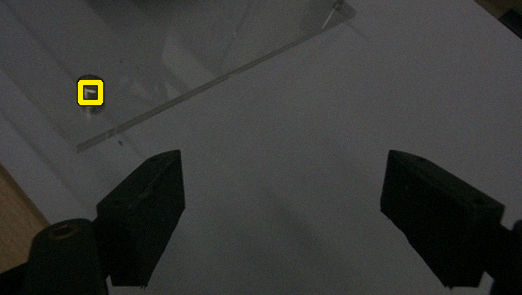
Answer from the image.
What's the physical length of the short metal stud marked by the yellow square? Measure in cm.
1.9 centimetres.
